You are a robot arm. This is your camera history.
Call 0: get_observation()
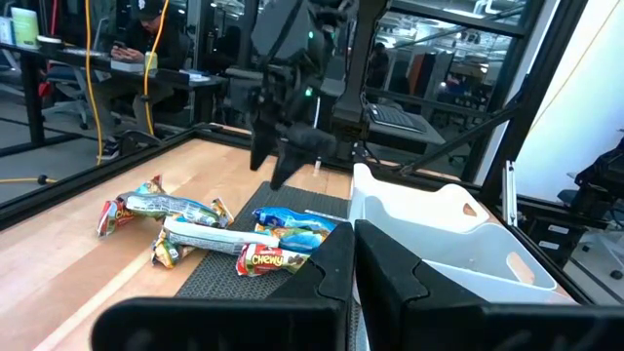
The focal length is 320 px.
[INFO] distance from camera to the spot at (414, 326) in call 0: 0.05 m
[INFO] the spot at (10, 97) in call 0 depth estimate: 3.35 m
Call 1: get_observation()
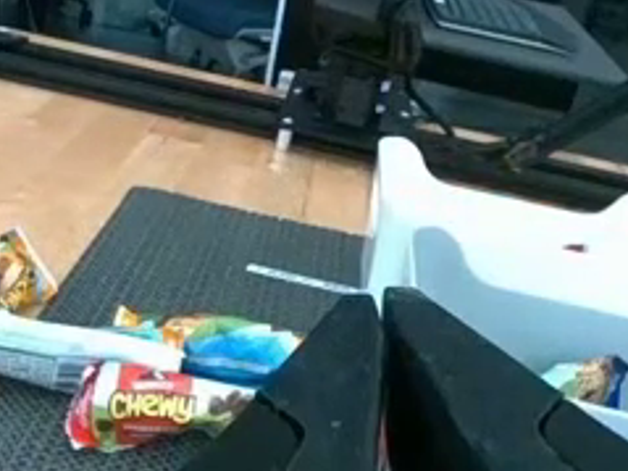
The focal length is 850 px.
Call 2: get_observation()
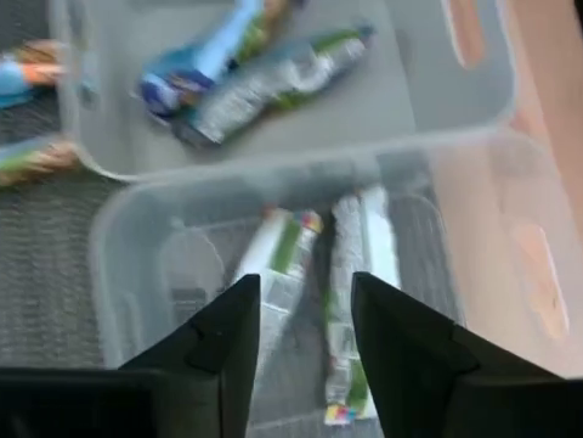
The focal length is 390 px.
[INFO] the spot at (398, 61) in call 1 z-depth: 0.74 m
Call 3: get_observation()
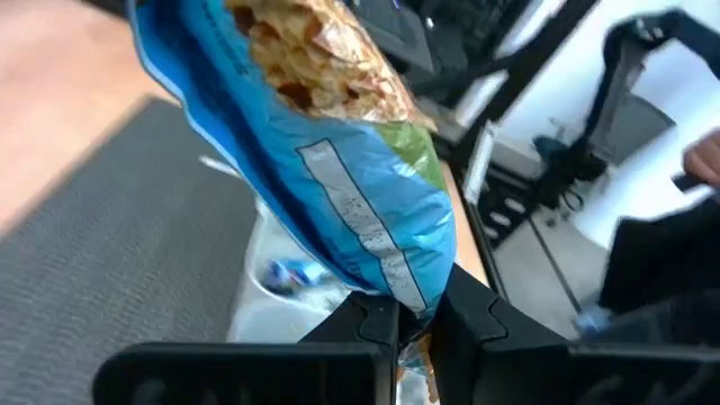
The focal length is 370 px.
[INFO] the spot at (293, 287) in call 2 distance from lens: 0.21 m
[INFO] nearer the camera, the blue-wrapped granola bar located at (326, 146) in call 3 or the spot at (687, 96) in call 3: the blue-wrapped granola bar located at (326, 146) in call 3
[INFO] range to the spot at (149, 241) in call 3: 0.33 m
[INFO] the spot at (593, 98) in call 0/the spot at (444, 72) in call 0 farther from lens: the spot at (444, 72) in call 0
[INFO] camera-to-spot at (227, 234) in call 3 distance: 0.38 m
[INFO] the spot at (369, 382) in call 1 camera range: 0.08 m
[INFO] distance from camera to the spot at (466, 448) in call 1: 0.07 m
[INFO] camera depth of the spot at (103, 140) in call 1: 0.70 m
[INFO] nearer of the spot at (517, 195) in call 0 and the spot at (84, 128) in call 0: the spot at (517, 195) in call 0
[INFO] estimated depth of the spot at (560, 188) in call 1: 0.80 m
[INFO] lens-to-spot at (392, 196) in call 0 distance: 0.50 m
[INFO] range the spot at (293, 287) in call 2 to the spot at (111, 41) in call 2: 0.18 m
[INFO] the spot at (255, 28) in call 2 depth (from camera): 0.23 m
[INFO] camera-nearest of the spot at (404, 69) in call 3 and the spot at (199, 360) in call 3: the spot at (199, 360) in call 3
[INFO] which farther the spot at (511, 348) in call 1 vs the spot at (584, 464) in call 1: the spot at (511, 348) in call 1
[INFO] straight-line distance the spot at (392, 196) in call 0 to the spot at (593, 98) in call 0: 3.25 m
